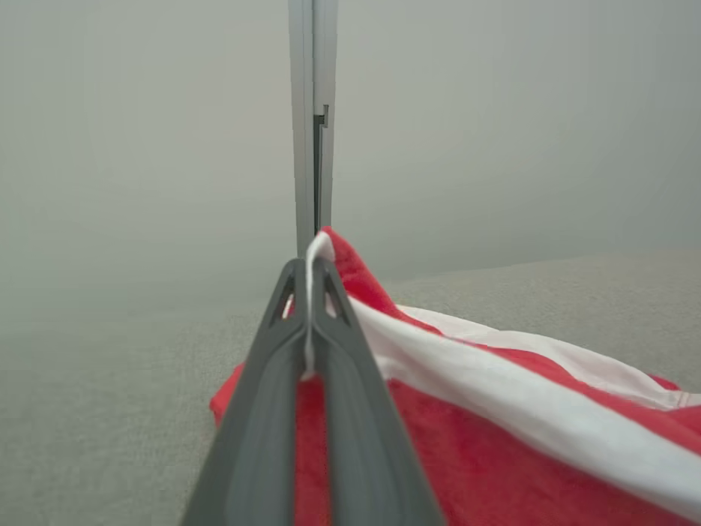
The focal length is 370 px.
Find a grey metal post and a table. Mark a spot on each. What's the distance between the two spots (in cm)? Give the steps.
Grey metal post: pixel (313, 99), depth ≈ 53.9 cm
Table: pixel (26, 435), depth ≈ 22.1 cm
Difference across the image ≈ 37.8 cm
Depth difference = 53.9 - 22.1 = 31.8 cm
Total distance = √(difference across the image² + depth difference²) = √(37.8² + 31.8²) = 49.4 cm
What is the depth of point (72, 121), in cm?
47.4
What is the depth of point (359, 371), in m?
0.07
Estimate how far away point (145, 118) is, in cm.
49.1
